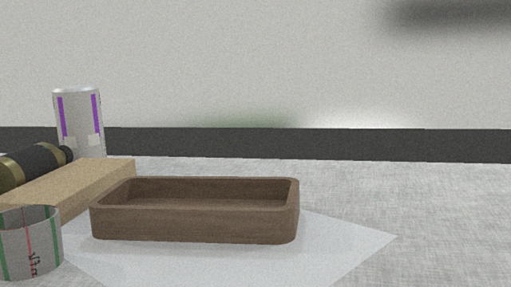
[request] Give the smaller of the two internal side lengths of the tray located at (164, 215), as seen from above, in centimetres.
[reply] About 8 centimeters.
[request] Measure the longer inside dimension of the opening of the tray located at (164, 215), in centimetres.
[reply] About 18 centimeters.
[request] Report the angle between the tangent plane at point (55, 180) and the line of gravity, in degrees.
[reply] About 90°.
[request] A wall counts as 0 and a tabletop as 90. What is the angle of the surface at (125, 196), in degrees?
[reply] About 1°.
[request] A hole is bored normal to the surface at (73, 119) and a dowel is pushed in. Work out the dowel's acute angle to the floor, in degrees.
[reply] About 0°.
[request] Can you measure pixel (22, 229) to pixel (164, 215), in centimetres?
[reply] About 12 centimeters.
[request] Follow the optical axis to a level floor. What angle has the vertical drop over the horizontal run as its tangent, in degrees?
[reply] About 13°.
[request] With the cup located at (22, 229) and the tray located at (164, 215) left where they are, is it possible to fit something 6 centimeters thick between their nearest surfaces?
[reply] No.
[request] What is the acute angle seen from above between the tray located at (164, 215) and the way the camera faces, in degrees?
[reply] About 81°.
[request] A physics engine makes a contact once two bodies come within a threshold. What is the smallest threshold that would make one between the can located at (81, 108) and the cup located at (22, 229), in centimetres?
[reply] About 27 centimeters.
